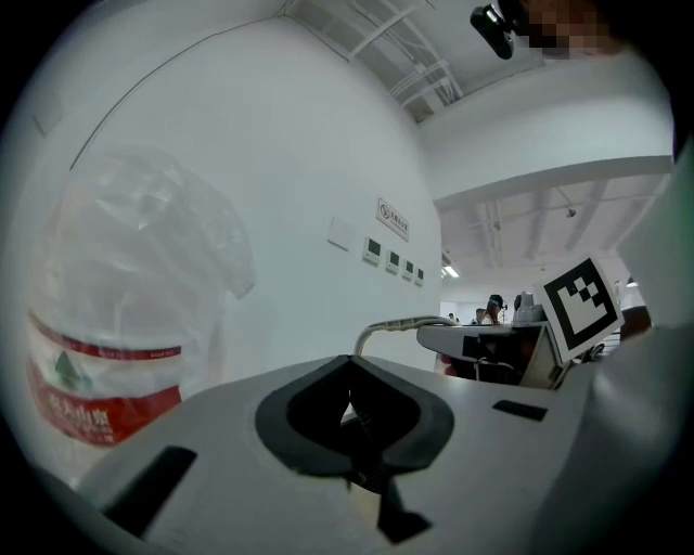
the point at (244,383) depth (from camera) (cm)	6.6
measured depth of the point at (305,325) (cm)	42.2
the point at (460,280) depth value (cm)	538.8
